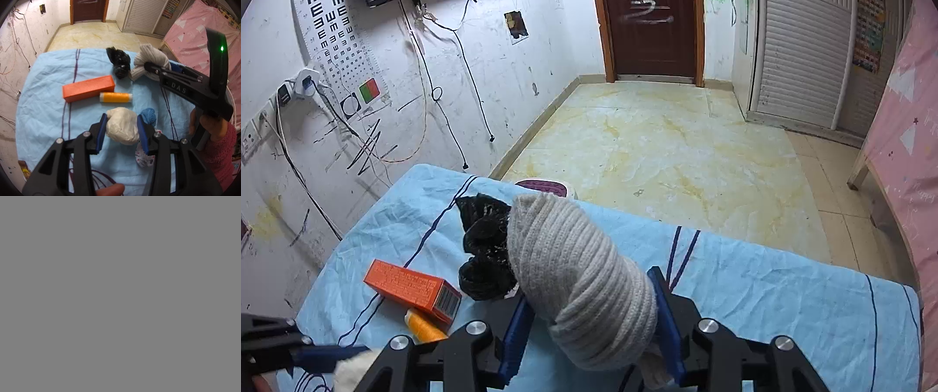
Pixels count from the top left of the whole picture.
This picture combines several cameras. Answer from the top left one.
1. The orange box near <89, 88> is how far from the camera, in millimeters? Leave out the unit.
143
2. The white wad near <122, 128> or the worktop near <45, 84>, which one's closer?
white wad
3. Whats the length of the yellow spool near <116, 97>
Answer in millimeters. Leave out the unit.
57
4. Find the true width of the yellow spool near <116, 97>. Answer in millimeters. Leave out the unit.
17
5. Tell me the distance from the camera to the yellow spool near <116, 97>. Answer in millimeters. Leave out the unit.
157
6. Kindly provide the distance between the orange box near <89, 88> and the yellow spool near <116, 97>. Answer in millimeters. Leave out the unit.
48
